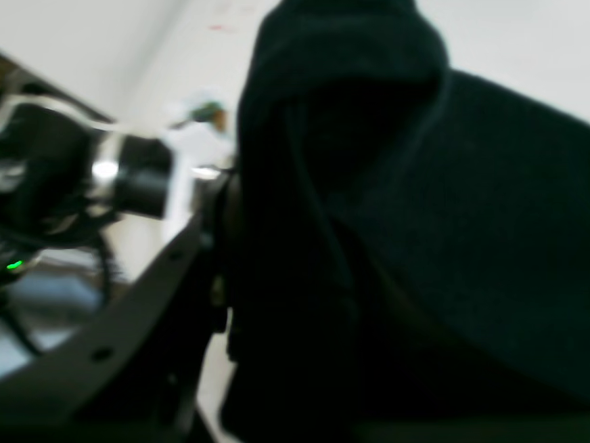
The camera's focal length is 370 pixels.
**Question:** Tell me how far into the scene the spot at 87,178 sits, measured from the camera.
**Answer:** 23 centimetres

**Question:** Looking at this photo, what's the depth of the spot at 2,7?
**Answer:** 62 centimetres

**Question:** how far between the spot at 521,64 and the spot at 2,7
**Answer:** 81 centimetres

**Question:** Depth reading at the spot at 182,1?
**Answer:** 70 centimetres

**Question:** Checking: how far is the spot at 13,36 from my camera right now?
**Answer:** 65 centimetres

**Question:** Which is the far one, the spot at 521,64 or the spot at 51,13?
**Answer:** the spot at 51,13

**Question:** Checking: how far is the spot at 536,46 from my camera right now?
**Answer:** 27 centimetres

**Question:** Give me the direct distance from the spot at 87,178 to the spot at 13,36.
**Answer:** 65 centimetres

